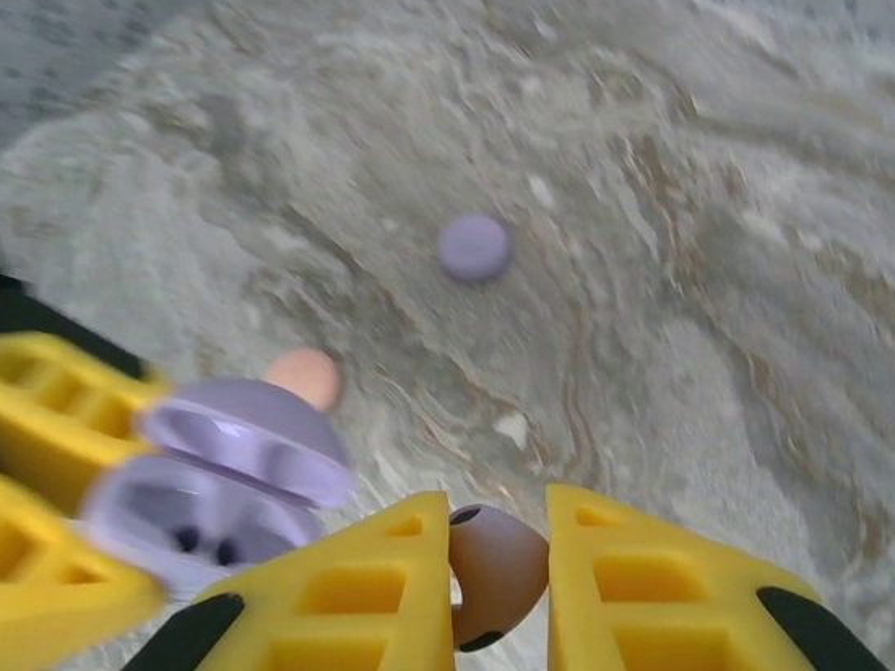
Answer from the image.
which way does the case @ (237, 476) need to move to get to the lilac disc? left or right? right
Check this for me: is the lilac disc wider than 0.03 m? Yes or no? yes
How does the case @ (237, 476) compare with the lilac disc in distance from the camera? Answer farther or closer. closer
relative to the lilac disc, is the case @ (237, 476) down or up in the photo down
